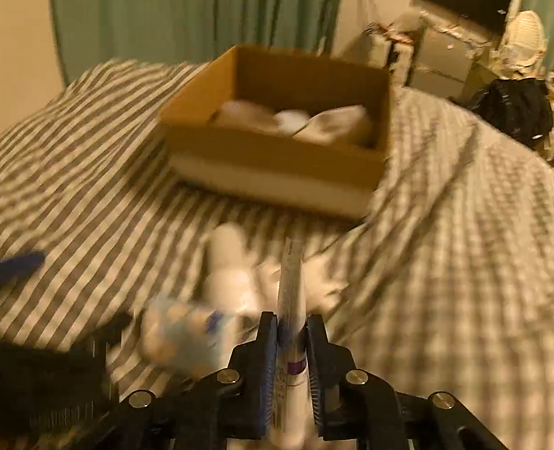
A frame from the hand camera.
1. What's the depth of the point at column 272, row 154 in this frame?
approx. 242mm
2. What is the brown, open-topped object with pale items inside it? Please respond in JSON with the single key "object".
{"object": "cardboard box"}
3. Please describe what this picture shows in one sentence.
A black gripper holds a slender, light-coloured object above a striped fabric surface, on which there are several blurred items and an open cardboard box with things inside.
4. the spot at pixel column 486, row 284 vs the spot at pixel column 440, row 378, which is further away
the spot at pixel column 486, row 284
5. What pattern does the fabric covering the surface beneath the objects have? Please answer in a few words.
Light and dark stripes
